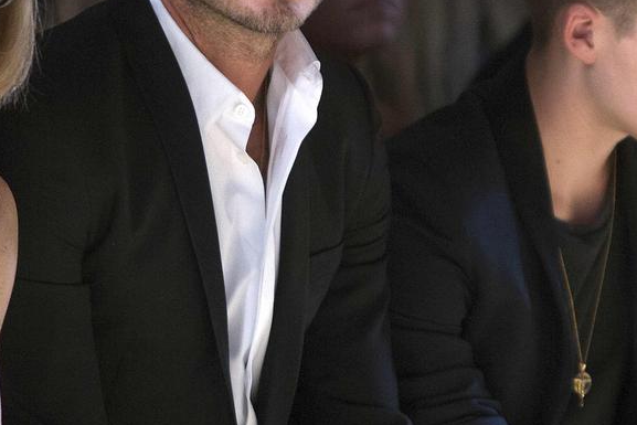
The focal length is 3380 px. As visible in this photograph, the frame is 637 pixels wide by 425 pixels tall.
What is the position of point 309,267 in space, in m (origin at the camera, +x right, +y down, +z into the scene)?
(-0.01, 0.07, 4.15)

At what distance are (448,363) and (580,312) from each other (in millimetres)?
308

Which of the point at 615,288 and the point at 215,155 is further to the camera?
the point at 615,288

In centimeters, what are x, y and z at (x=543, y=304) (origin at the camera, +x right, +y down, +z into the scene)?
(30, 12, 457)

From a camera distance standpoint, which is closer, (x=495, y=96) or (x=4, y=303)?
(x=4, y=303)

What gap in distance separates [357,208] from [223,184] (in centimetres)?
31

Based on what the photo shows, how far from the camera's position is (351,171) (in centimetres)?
427

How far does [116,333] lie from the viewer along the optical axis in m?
3.90

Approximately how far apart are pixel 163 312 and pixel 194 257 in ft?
0.24

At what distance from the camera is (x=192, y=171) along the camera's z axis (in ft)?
12.8

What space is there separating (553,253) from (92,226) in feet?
3.03

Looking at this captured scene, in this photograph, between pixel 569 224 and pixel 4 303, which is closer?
pixel 4 303

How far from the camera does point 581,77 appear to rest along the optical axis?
468 cm

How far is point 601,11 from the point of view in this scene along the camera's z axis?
4.66 m

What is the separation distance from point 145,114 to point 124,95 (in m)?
0.03

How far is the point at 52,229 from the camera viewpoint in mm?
3777

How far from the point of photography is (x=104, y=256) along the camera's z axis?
12.6 feet

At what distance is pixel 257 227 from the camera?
4058 millimetres

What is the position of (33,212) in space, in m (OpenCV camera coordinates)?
(-0.32, 0.00, 3.78)

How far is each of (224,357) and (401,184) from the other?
75cm

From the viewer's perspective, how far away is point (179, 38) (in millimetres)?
4036
